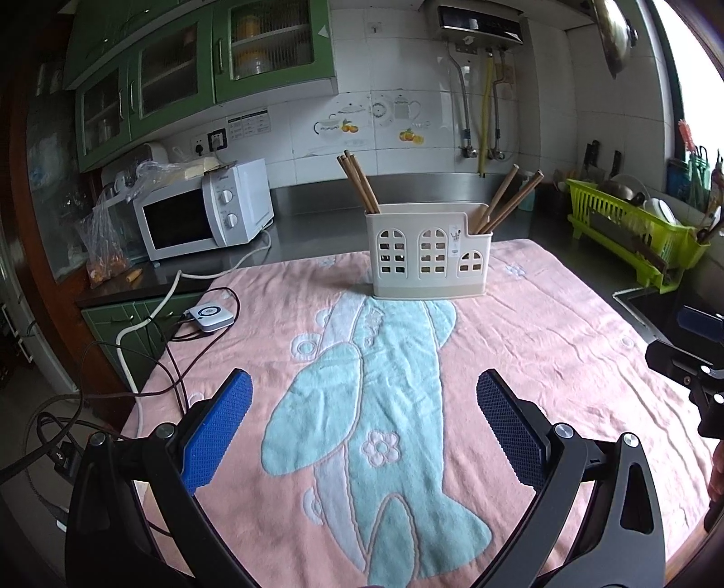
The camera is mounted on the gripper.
What's the camera's distance to the surface at x=481, y=478?
1. 19.3 cm
2. 32.5 cm
1
So how far away from us is the surface at x=349, y=467 in this picture?
1. 22.3 cm
2. 53.2 cm
3. 82.3 cm
4. 34.4 cm
1
Which is closer to where the photo was taken from, the surface at x=482, y=419 or the surface at x=273, y=158?
1. the surface at x=273, y=158
2. the surface at x=482, y=419
2
What is the distance between the camera and the surface at x=552, y=337?
1. 74.2 cm
2. 49.6 cm
3. 33.1 cm
3
Depth estimate for the surface at x=307, y=85, please.
1. 120.3 cm
2. 65.9 cm
2
Tell me the distance from the viewpoint to the surface at x=493, y=239.
1. 34.0 cm
2. 291.6 cm
3. 69.6 cm
4. 142.4 cm
3
Determine the distance from the surface at x=273, y=158 to the surface at x=493, y=239.
1. 87.3 cm
2. 24.4 cm
3. 37.4 cm
4. 57.1 cm
1
